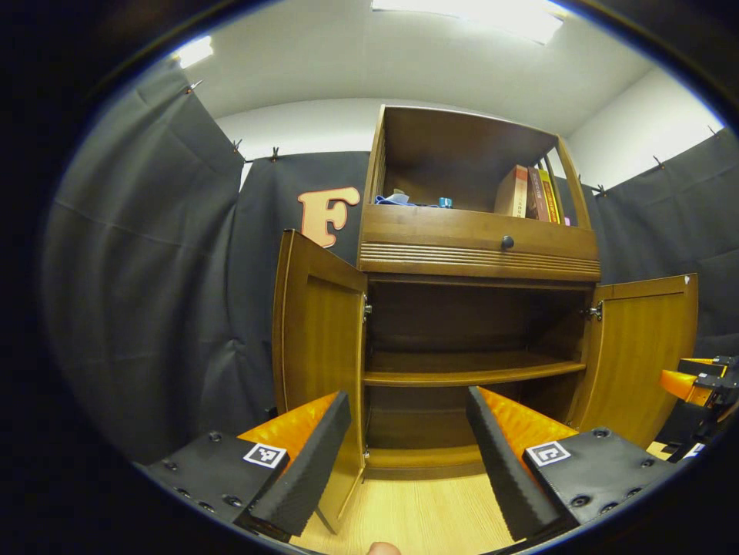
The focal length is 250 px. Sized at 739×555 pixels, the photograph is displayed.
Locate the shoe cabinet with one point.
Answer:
(479, 308)

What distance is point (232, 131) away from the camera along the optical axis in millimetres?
1191

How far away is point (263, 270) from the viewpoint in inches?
34.95

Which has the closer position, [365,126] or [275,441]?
[275,441]

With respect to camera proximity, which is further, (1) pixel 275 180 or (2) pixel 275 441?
(1) pixel 275 180

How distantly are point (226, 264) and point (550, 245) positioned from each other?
3.407ft

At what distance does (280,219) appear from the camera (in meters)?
0.877

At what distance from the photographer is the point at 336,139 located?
1108 mm

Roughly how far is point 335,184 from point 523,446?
0.947 m

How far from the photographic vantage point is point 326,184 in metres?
0.860

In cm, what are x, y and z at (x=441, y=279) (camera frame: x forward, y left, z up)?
(33.8, -10.2, -0.3)

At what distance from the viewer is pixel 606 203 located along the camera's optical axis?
2.108 ft

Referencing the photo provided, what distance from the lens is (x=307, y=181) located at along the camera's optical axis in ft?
2.823

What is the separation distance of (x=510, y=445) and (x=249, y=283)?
0.984m

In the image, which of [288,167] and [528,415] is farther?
[288,167]

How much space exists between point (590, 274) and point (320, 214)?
0.816 m

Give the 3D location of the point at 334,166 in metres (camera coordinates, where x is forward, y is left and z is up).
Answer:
(0.857, 0.148, 0.483)

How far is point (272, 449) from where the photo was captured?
73 mm

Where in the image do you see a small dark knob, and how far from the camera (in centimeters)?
(507, 242), 31.8 centimeters
